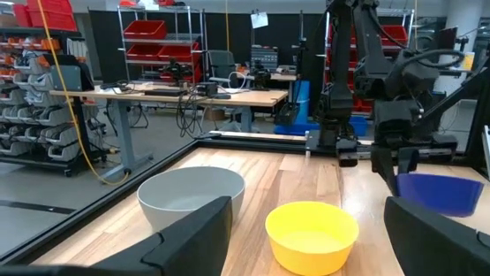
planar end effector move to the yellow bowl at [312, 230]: right: 0.030 meters, down: 0.181 meters
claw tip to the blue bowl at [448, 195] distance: 0.330 meters
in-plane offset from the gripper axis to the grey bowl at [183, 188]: left: 0.185 meters, down: 0.153 meters
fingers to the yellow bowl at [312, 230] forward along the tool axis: 0.262 meters
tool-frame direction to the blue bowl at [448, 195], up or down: down
